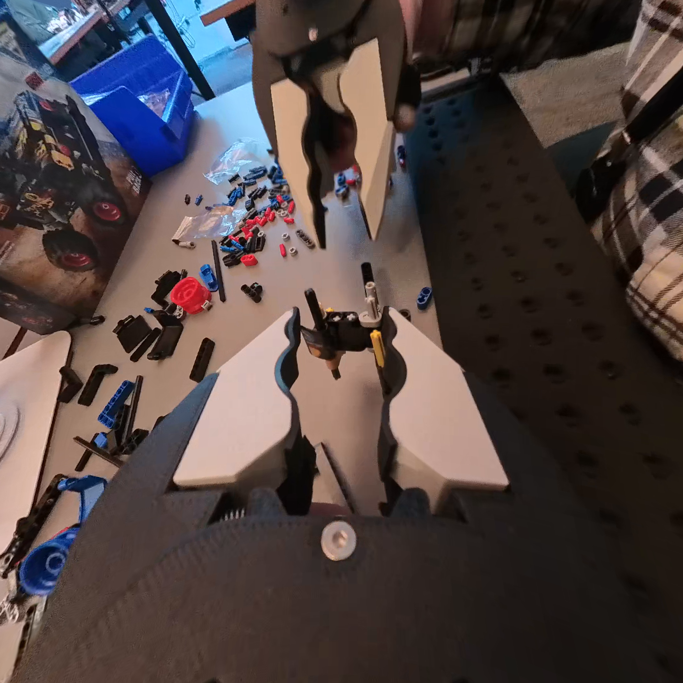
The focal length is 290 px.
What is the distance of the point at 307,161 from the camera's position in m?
0.185

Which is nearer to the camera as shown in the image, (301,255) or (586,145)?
(301,255)

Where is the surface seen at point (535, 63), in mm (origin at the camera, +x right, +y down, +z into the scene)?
(178, -256, 263)

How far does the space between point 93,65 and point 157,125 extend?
238.2cm

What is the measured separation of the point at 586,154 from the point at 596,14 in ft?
0.421

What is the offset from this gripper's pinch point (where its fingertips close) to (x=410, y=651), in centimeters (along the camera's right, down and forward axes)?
(0.9, 5.7, -11.3)

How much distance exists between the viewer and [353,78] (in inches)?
6.46

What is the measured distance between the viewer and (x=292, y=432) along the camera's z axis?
2.87 inches

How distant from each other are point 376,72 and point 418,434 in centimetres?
19.3

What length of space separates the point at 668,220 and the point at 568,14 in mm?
229

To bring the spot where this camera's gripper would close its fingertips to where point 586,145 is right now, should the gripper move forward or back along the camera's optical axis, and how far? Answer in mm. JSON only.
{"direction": "forward", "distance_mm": 171}

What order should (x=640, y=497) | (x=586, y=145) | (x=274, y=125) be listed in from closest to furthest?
(x=640, y=497), (x=274, y=125), (x=586, y=145)

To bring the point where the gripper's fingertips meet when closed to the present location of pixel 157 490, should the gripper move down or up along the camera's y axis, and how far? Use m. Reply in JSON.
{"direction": "down", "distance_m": 0.047}

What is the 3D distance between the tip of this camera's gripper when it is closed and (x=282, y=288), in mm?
130

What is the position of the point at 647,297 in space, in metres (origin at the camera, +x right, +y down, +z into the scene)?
(0.139, -0.020, 0.130)

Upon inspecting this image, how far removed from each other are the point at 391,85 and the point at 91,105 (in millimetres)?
446

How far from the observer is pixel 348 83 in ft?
0.544

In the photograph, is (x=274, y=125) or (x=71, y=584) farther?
(x=274, y=125)

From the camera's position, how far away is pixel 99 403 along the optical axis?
27.0 cm

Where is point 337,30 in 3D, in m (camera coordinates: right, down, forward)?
(-0.002, -0.171, 0.158)

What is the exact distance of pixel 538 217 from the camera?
193 mm

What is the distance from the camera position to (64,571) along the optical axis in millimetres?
49

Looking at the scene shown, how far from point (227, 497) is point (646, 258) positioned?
0.193 metres

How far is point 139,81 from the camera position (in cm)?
51.1

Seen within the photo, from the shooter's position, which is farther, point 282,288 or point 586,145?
point 586,145

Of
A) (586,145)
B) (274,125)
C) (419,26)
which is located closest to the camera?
(274,125)

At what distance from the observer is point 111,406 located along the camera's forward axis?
9.96 inches
